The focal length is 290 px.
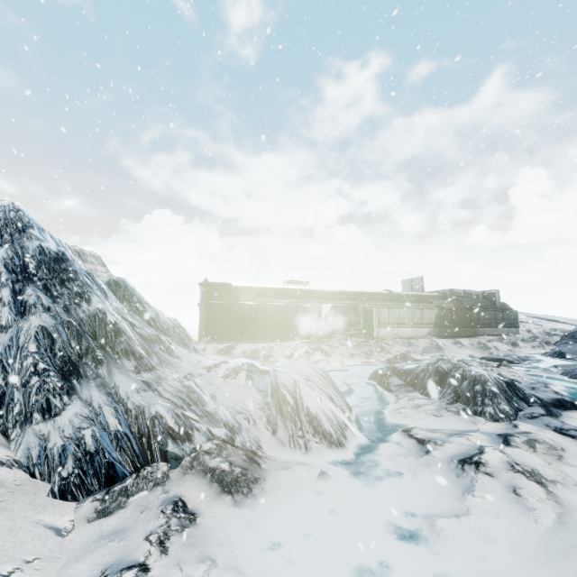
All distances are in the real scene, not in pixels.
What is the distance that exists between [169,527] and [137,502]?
66 centimetres

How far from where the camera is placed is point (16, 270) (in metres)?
6.14

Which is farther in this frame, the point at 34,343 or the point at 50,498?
the point at 34,343

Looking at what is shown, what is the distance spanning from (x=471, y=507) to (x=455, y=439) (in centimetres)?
187

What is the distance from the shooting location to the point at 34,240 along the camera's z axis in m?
6.77

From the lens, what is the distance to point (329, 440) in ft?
17.8

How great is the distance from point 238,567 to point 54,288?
244 inches

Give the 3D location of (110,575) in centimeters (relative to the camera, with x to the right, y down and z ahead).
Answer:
(-158, 255, 256)

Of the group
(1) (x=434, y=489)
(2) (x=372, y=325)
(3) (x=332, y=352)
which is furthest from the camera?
(2) (x=372, y=325)

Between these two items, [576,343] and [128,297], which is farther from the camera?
[576,343]

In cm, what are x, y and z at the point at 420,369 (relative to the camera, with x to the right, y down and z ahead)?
(480, 293, 1048)

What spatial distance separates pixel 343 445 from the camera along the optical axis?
17.8ft

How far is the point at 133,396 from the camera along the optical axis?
4.89 metres

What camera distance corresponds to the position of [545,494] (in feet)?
12.7

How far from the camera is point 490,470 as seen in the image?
4.36m

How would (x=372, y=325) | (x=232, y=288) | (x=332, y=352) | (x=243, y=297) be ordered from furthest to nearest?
(x=372, y=325), (x=232, y=288), (x=243, y=297), (x=332, y=352)

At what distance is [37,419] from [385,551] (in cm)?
504

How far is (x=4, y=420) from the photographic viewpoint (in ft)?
14.1

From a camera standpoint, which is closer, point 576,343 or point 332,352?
point 332,352

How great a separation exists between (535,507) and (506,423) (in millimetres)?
3521

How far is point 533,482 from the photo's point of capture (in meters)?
4.07

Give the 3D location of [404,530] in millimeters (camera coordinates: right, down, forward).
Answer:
(1399, 2924, 3484)

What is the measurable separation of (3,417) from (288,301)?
747 inches
